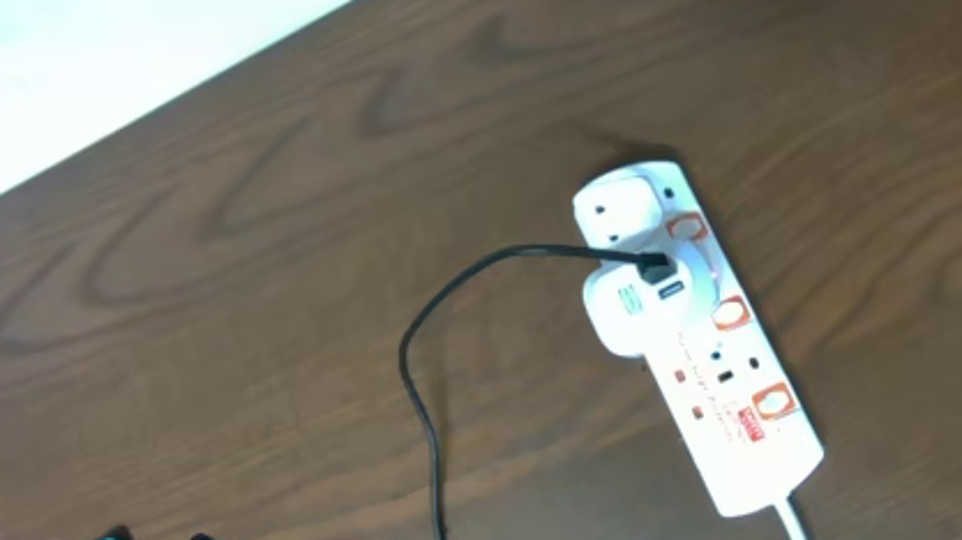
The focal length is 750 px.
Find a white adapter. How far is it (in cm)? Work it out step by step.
Position in the image: (674, 317)
Edges: (600, 176), (770, 504)
Size in the image = √((770 − 600)² + (504 − 176)²) = 369 px
Real size ≈ 20.7 cm
Depth = focal length × real size / size in the image = 750 × 20.7 / 369 = 42.1 cm
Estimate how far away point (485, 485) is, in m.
0.456
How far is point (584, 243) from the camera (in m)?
0.464
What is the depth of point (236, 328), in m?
0.506
